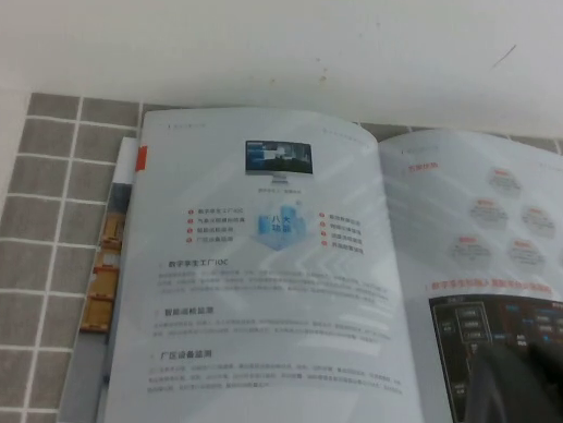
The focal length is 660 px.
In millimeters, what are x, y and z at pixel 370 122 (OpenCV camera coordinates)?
(83, -82, 614)

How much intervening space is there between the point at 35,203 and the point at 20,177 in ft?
0.093

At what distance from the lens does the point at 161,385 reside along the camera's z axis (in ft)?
1.333

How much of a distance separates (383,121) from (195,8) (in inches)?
8.27

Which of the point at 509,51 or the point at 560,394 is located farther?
the point at 509,51

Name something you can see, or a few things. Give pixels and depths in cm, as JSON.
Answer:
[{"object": "page", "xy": [509, 249], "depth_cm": 51.9}]

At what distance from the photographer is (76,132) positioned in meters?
0.539

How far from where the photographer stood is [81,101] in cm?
56.1

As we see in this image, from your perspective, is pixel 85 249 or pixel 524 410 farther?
pixel 85 249

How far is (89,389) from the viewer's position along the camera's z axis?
1.346 feet

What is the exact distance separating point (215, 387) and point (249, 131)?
0.223 meters

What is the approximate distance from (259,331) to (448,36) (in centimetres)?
28.3

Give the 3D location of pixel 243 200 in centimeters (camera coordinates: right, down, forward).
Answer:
(-2.9, -0.9, 49.6)

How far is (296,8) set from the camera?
49.9 centimetres

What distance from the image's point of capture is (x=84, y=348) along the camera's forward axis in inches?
16.79

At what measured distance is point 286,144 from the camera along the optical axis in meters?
0.536

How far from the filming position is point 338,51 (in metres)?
0.539

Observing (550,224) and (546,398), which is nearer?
(546,398)
